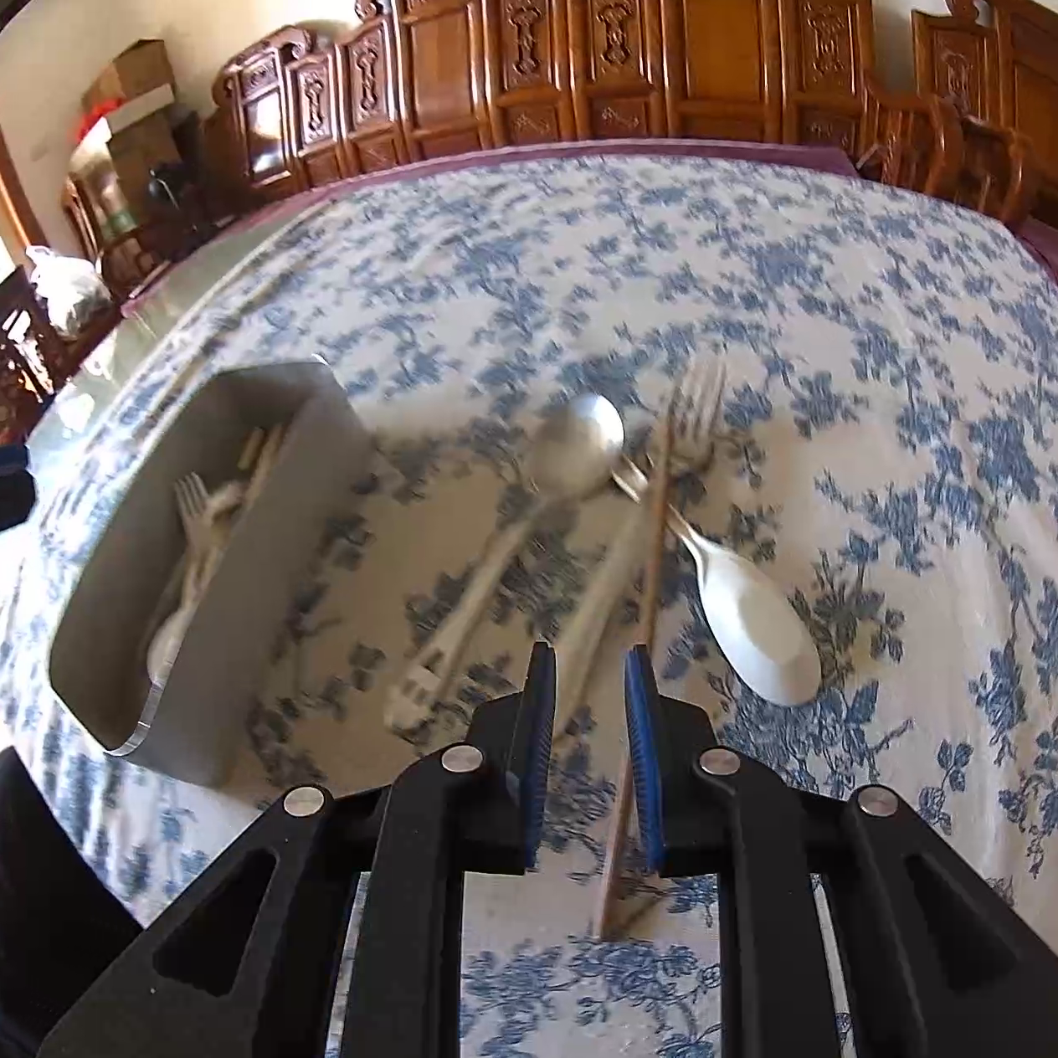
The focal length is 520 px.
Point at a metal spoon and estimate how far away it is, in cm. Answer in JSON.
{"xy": [581, 439], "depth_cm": 23.1}
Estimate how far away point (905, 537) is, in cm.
19.4
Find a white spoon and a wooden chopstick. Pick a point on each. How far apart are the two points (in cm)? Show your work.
White spoon: pixel (767, 644), depth: about 16.3 cm
Wooden chopstick: pixel (659, 444), depth: about 23.2 cm
Gap across the image: about 8.3 cm
Depth gap = 23.2 - 16.3 = 6.9 cm
Straight-line distance = sqrt(gap across the image^2 + depth gap^2) = sqrt(8.3^2 + 6.9^2) = 10.8 cm
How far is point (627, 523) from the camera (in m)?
0.213
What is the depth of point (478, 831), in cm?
6.5
